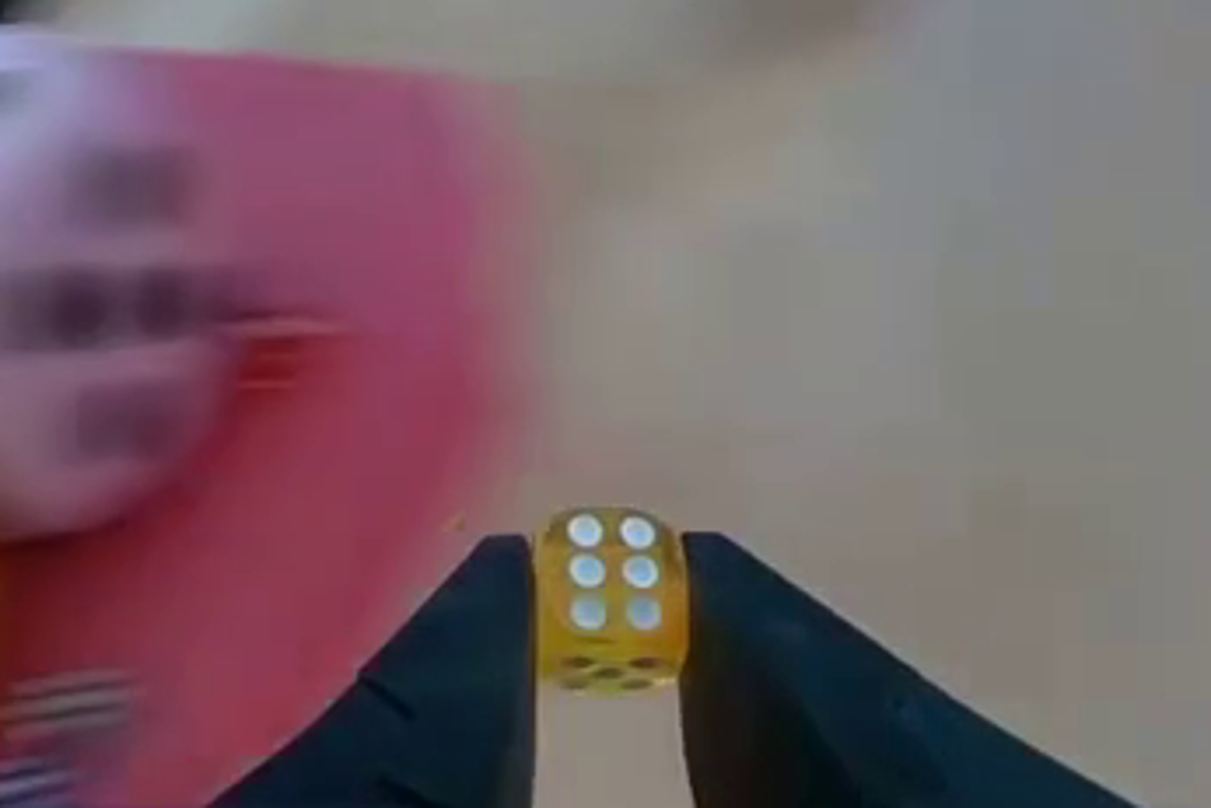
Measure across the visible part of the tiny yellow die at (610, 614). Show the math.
Actual size ≈ 1.6 cm
Opposite edges: (610, 508), (610, 694)
Size in pixels = 694 - 508 = 186 px
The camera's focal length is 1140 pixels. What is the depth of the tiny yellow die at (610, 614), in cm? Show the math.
Depth = focal length · actual size / size in pixels = 1140 · 1.6 / 186 = 9.8 cm
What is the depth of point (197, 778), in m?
0.202
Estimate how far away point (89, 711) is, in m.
0.215
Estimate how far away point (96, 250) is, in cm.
21.0
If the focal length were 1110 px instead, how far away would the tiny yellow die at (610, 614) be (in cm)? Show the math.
Depth = focal length · actual size / size in pixels = 1110 · 1.6 / 186 = 9.5 cm
